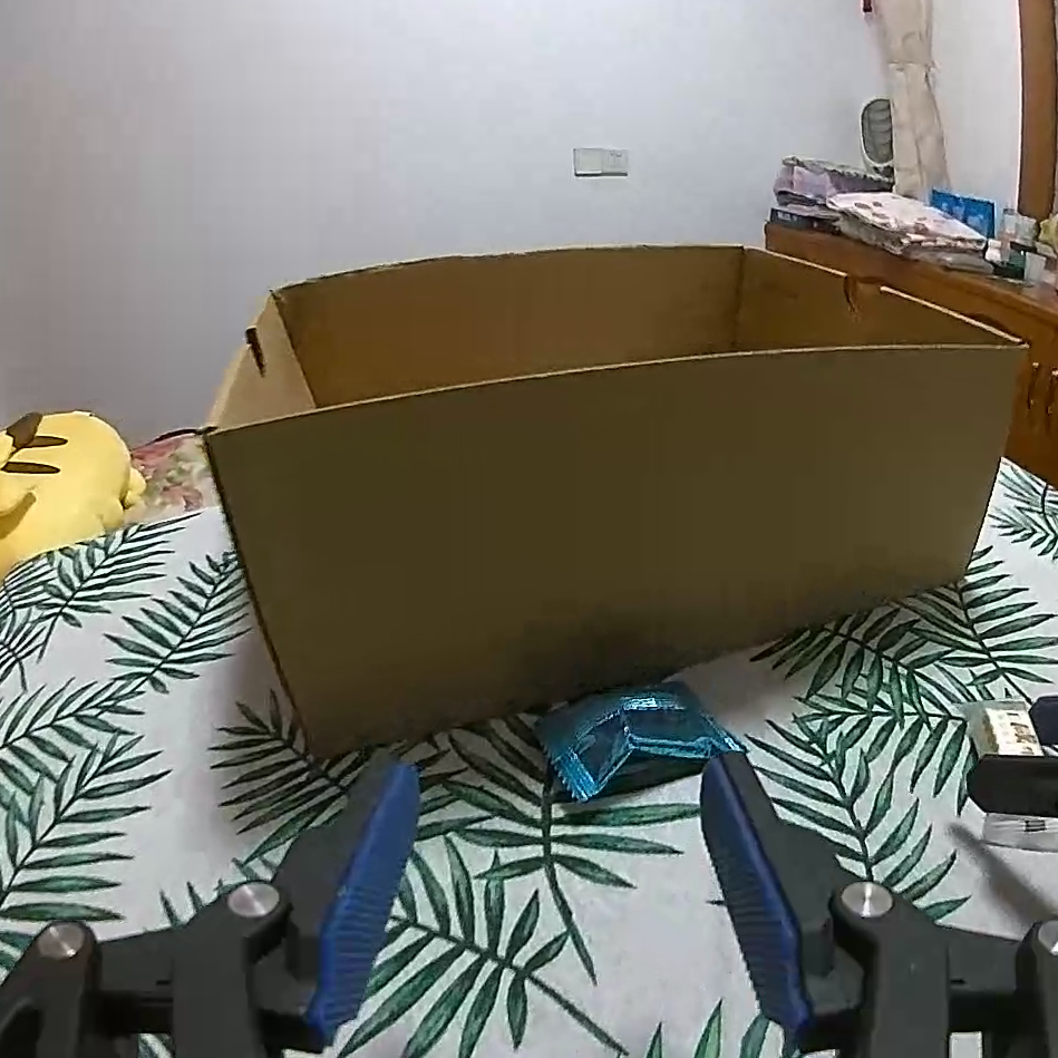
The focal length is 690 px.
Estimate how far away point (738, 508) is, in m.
0.220
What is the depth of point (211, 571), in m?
0.325
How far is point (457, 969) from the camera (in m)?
0.163
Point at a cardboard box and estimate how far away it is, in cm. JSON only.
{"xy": [502, 486], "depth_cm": 18.5}
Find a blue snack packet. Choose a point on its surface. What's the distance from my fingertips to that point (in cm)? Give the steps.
Where the fingertips would meet: pixel (562, 768), depth ≈ 13.1 cm
Blue snack packet: pixel (651, 733), depth ≈ 21.2 cm
Ahead = object depth - fingertip depth = 21.2 - 13.1 = 8.1 cm
Right of the fingertips ≈ 2.8 cm
Down from the fingertips ≈ 1.0 cm
Straight-line distance = sqrt(ahead^2 + right^2 + down^2) = sqrt(8.1^2 + 2.8^2 + 1.0^2) = 8.6 cm
